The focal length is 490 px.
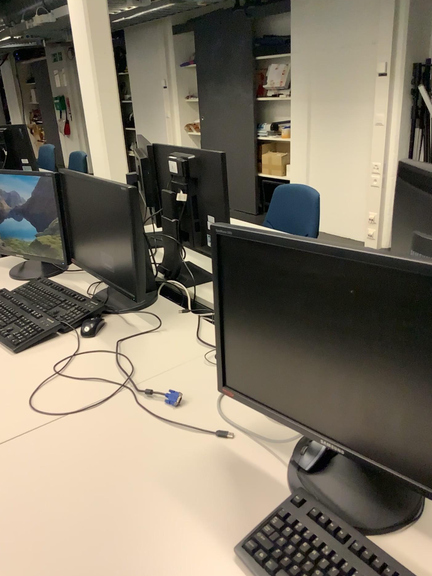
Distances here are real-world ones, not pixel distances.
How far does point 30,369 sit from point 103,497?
57cm

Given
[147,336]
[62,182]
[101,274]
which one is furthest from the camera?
[62,182]

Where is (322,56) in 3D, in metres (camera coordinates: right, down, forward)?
(0.95, -2.07, 4.33)

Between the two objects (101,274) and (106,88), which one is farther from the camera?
(106,88)

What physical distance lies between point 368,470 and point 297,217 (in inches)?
69.9

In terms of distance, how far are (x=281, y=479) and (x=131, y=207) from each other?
0.89 meters

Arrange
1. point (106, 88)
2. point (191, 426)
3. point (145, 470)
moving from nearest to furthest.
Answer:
point (145, 470) → point (191, 426) → point (106, 88)

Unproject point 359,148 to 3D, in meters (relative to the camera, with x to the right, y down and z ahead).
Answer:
(1.26, -1.23, 4.28)

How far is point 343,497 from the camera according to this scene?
0.87 m

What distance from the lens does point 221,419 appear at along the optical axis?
3.70 feet

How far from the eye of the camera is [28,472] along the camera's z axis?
1.00 metres

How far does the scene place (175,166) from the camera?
6.23 feet

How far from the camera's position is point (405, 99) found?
3.93m

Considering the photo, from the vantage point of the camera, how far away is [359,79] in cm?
407

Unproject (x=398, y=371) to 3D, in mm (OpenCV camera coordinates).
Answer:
(269, 123, 719)

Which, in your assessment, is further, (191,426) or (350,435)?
(191,426)

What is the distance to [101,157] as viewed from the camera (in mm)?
3395

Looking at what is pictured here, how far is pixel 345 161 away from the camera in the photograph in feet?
14.6

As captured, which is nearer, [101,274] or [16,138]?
[101,274]

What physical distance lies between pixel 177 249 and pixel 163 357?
85 centimetres

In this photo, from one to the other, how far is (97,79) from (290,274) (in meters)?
3.06

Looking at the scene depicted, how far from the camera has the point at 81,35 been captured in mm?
3363

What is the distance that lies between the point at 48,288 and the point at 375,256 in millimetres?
1441
